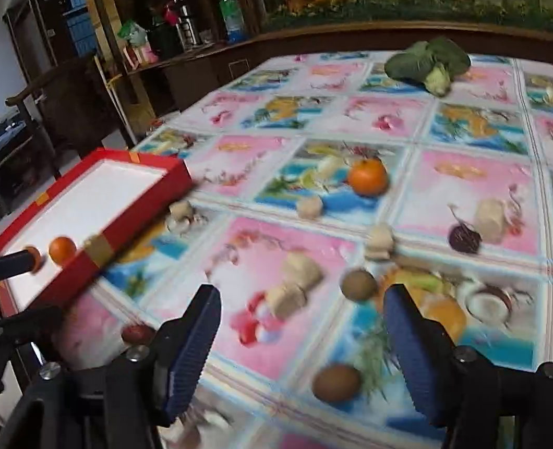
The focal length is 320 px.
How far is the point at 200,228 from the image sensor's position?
0.313m

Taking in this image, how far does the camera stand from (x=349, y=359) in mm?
177

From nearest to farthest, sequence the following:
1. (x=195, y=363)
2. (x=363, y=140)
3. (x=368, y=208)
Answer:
(x=195, y=363) < (x=368, y=208) < (x=363, y=140)

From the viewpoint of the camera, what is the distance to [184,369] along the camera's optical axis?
0.261 feet

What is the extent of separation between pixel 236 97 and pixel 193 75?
1.223 metres

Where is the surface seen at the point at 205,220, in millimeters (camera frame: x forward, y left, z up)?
(320, 72, 4)

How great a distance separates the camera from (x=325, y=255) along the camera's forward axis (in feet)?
0.811

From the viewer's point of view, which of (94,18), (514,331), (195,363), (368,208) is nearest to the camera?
(195,363)

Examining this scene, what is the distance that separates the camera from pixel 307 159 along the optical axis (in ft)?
1.179

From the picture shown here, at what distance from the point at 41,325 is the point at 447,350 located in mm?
209

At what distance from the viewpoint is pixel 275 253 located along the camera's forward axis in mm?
262

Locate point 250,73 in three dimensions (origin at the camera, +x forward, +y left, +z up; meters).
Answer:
(0.698, 0.067, 0.353)

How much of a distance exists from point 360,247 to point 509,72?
1.526 ft

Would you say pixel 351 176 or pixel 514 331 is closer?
pixel 514 331

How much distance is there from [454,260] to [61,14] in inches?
165.61

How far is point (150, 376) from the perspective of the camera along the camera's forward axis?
0.072 metres

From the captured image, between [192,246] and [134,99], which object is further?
[134,99]

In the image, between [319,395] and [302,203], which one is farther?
[302,203]

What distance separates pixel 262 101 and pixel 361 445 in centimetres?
53.6

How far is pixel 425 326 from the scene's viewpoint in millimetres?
84

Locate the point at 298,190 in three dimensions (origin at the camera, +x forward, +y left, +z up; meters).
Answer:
(0.320, -0.022, 0.034)

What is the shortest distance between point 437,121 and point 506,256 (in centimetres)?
23.0

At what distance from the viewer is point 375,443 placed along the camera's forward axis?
0.433 feet
